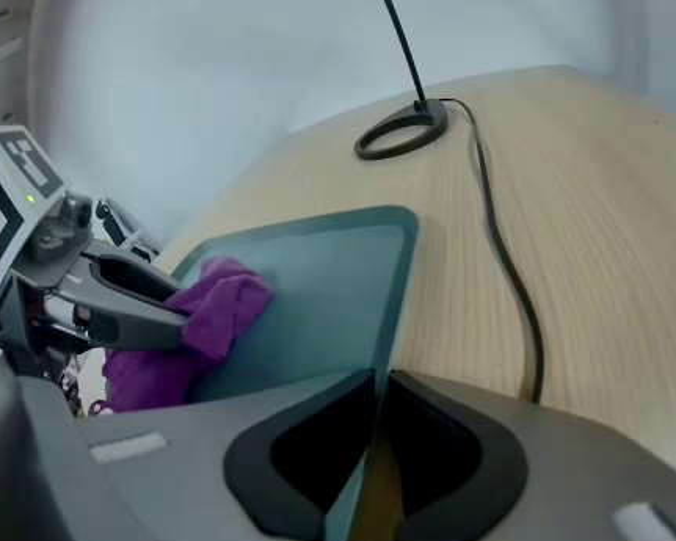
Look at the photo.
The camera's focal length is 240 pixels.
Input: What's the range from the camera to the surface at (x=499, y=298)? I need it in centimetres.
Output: 10.1
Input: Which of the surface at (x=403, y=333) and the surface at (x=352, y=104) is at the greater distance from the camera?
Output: surface at (x=352, y=104)
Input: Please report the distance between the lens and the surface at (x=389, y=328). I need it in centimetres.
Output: 13.1
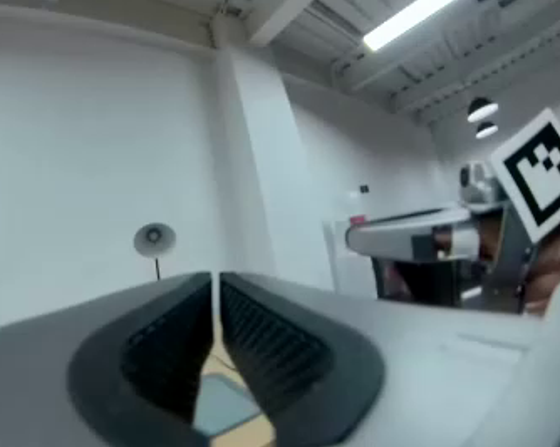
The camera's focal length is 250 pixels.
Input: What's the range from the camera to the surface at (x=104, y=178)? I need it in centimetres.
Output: 102.0
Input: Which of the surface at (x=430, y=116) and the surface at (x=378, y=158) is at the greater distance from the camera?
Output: surface at (x=430, y=116)
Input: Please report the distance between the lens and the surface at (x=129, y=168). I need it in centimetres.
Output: 112.0
